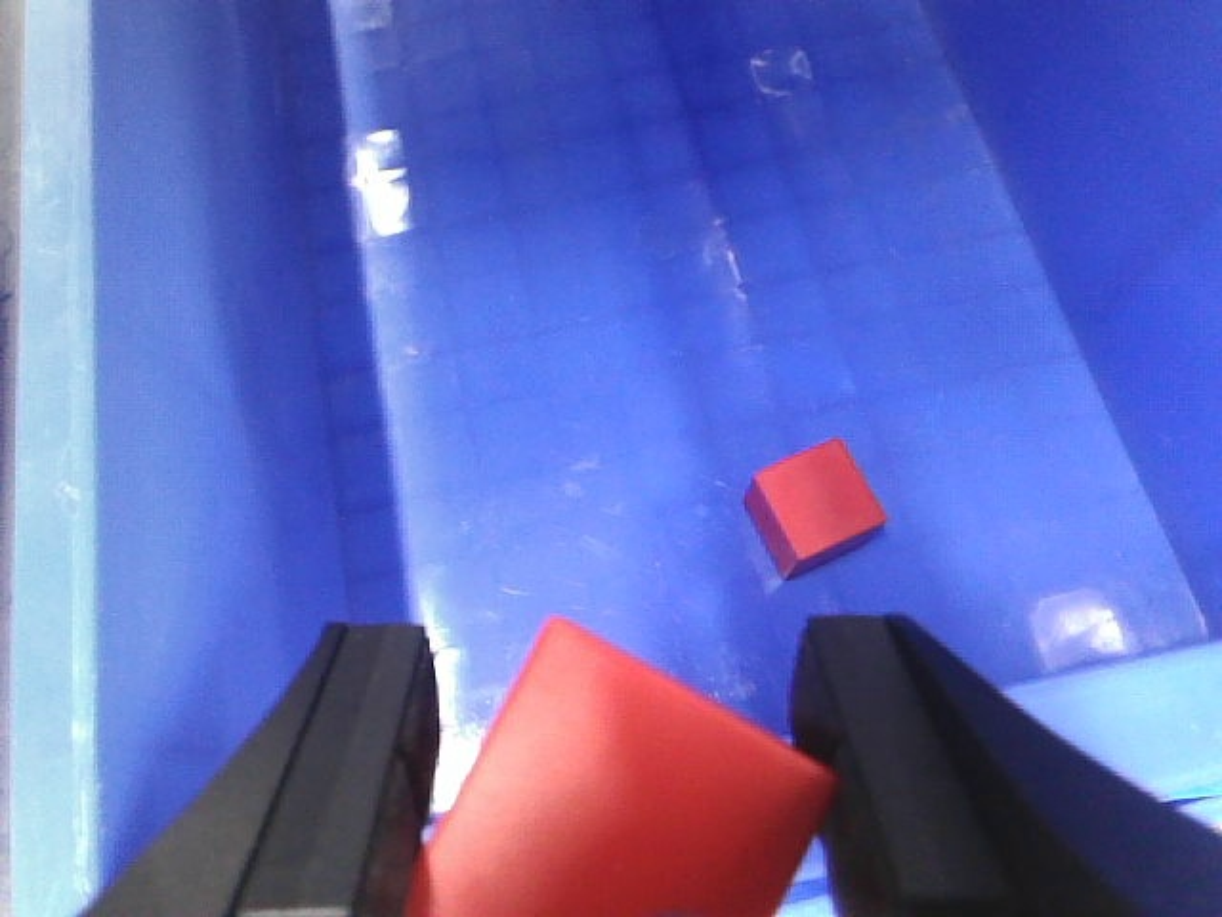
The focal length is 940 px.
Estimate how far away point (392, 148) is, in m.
0.443
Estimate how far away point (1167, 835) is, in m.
0.070
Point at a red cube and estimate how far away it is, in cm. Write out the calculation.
Position in the image: (812, 505)
Edges: (761, 532), (865, 480)
Span in the image = sqrt((865 - 761)**2 + (532 - 480)**2) = 116 px
True span ~ 4.3 cm
Distance = focal length * true span / span in the image = 940 * 4.3 / 116 = 34.8 cm
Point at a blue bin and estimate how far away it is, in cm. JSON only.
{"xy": [430, 310], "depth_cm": 41.0}
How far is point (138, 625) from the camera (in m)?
0.209
